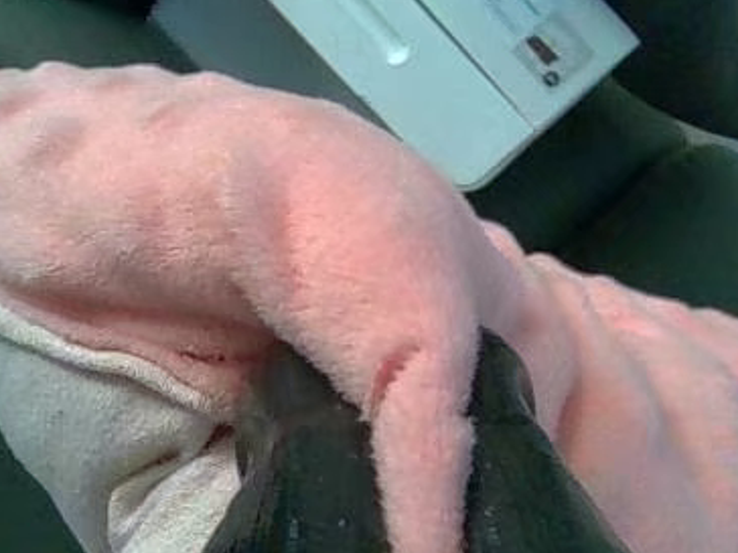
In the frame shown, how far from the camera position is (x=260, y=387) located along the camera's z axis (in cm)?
8.7

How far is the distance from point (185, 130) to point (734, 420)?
9.8cm

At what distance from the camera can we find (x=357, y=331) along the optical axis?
0.08m

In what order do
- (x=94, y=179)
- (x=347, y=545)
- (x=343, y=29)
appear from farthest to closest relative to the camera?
1. (x=343, y=29)
2. (x=94, y=179)
3. (x=347, y=545)

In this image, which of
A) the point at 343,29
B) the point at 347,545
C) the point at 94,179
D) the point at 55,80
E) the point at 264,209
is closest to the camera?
the point at 347,545

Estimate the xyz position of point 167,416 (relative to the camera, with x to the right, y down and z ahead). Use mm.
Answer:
(-29, 21, 117)

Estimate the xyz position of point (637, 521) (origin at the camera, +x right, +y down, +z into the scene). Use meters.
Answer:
(0.036, 0.033, 0.108)

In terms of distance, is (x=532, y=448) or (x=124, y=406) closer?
(x=532, y=448)

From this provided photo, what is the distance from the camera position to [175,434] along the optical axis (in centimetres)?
11.7

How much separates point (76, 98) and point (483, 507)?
114 mm

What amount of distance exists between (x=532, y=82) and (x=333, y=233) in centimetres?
58.0

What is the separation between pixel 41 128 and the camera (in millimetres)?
137

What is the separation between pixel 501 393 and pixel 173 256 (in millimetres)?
48

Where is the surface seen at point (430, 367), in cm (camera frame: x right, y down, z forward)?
(0.6, 0.8, 7.3)

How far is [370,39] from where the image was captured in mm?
630

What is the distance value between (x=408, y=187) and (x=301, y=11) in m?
0.57

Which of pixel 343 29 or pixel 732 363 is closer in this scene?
pixel 732 363

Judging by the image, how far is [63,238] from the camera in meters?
0.12

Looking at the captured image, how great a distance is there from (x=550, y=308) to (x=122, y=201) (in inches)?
2.44

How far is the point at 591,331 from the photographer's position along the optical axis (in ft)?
0.42

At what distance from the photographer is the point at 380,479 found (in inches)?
2.63

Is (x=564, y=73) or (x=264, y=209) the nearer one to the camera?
(x=264, y=209)

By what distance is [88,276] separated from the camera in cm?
11.6
